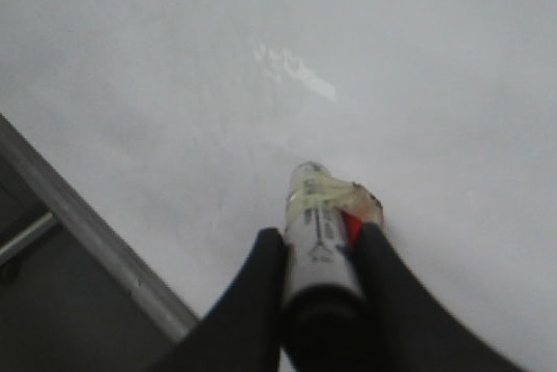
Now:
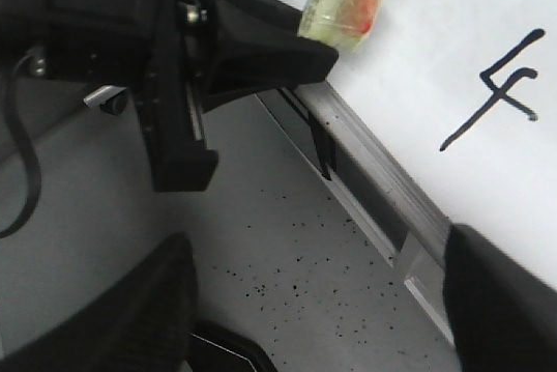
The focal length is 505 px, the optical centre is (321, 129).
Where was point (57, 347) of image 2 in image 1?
on the gripper
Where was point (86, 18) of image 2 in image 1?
moved
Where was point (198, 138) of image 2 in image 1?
moved
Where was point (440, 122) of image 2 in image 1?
hidden
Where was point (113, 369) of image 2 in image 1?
on the gripper
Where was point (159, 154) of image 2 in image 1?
moved
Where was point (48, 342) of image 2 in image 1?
on the gripper
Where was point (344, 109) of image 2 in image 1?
[148, 277]
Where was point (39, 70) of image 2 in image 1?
moved
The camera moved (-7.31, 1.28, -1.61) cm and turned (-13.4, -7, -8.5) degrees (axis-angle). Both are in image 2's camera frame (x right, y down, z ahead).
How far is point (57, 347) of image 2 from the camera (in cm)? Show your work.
Match in image 1: it moves with the camera, so can't triangulate
Depth by eye ≈ 7.1 cm
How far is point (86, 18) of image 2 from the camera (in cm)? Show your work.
Match in image 1: it moved, so can't triangulate
Depth by eye ≈ 17.7 cm
